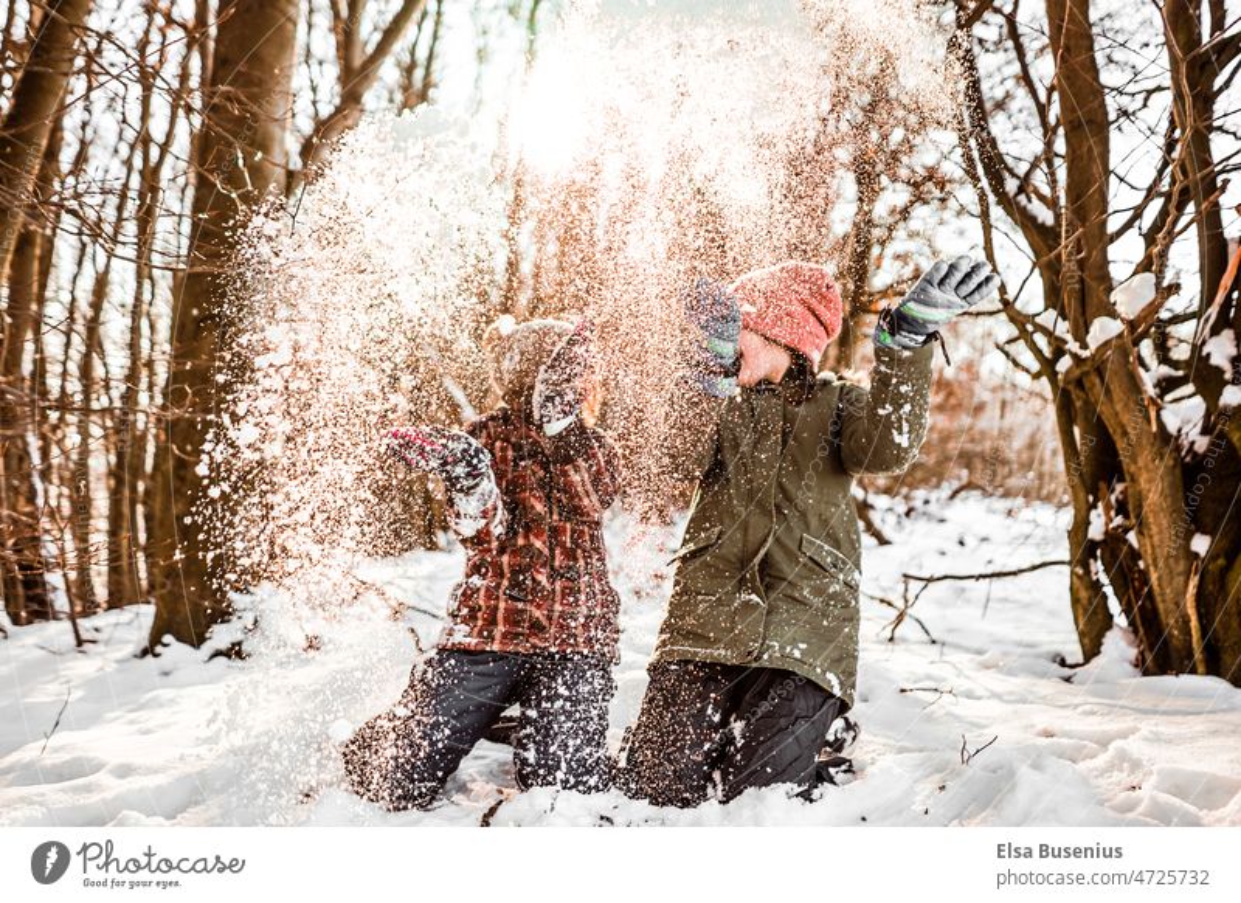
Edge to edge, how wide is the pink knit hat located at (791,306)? 0.7 feet
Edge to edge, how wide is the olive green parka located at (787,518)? 1.2 feet
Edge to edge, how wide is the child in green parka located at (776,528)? 1.2 feet
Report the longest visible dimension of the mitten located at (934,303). 0.7 feet
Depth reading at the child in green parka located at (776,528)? 5.2 feet
